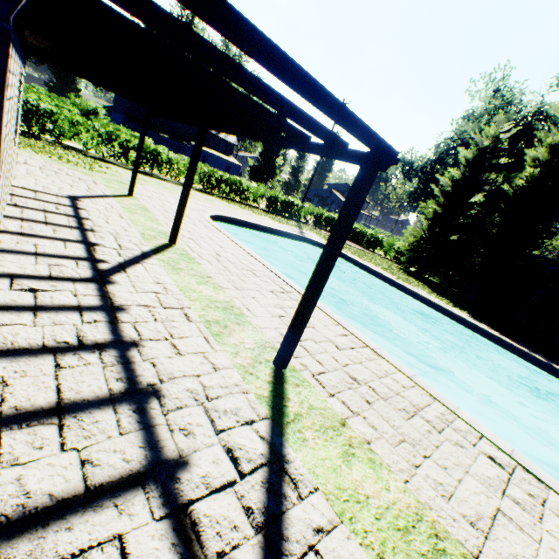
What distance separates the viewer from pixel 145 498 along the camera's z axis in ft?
6.50

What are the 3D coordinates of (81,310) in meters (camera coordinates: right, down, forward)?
(-2.52, 0.39, 3.55)

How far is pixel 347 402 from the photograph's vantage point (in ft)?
12.7

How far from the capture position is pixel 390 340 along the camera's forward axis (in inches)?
570

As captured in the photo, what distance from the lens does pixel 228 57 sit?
256cm

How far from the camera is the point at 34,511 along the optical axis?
5.60 ft

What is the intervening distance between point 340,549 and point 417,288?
16.1 m

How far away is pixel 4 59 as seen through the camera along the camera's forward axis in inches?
59.0

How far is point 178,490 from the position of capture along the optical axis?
211cm

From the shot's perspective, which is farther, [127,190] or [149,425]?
[127,190]

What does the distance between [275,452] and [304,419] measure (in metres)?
0.65

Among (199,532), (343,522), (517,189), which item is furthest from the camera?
(517,189)

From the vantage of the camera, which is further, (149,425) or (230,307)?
(230,307)

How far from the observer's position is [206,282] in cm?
583

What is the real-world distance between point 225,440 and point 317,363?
7.21 ft

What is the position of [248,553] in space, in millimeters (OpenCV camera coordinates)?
(-213, 1877, 1916)

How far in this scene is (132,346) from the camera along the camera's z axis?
331 cm

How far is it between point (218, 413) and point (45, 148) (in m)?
15.4

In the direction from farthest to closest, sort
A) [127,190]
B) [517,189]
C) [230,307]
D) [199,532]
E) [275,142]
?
1. [517,189]
2. [127,190]
3. [230,307]
4. [275,142]
5. [199,532]

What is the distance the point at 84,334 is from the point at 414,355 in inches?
550

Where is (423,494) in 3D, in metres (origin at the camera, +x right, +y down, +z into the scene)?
(1.50, 2.25, 2.92)

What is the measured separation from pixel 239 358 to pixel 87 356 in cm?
177

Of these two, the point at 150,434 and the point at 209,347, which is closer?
the point at 150,434
